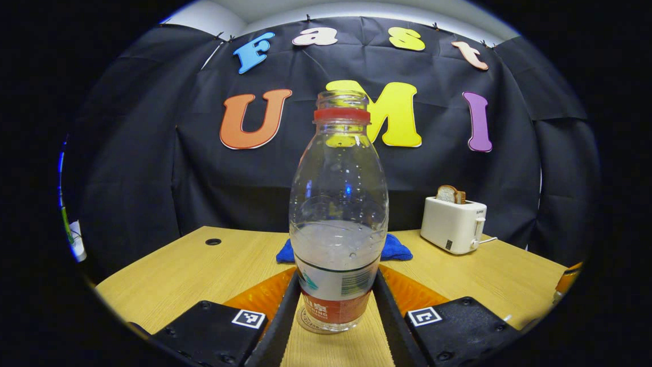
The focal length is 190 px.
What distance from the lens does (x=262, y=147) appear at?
578 millimetres

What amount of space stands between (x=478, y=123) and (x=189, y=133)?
1194 mm

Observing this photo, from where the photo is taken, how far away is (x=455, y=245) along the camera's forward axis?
1.101 ft

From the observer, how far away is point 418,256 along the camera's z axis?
0.37 meters

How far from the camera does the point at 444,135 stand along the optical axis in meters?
0.55

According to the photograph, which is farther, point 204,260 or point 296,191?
point 204,260

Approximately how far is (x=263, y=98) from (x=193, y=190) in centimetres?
48.9

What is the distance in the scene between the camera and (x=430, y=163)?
54.8 cm

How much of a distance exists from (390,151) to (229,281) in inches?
23.09

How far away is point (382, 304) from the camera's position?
0.287ft

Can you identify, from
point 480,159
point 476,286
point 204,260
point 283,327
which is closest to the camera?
point 283,327

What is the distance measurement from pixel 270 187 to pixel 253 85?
0.48m

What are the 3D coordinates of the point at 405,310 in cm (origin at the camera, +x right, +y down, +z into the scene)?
(4.2, 7.8, 6.9)

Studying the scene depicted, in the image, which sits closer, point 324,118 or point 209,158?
point 324,118

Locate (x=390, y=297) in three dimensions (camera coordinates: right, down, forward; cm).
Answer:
(3.8, 7.8, 8.5)

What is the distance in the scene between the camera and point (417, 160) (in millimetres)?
548

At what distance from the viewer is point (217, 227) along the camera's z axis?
61.0 centimetres

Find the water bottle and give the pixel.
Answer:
[337, 212]
